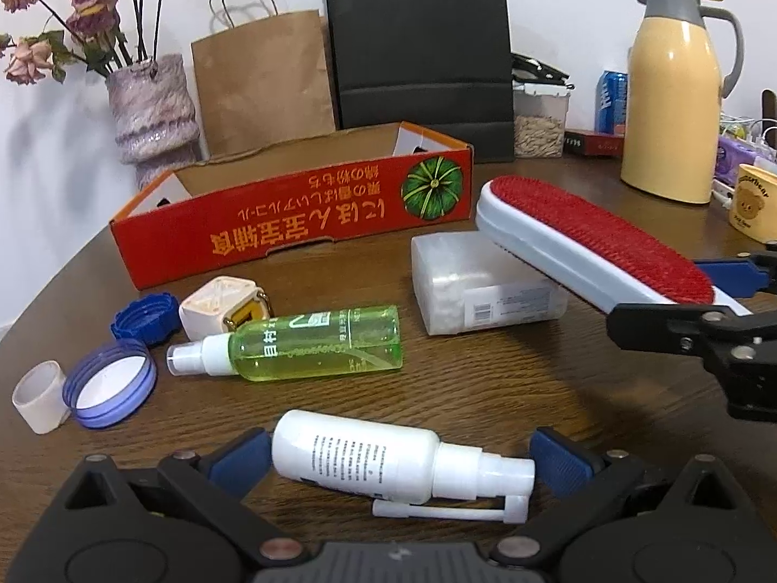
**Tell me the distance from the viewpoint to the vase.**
41.6 cm.

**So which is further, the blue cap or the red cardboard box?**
The red cardboard box.

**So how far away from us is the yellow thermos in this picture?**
34.5 cm.

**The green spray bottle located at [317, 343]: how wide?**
3.2 cm.

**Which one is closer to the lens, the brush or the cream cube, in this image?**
The brush.

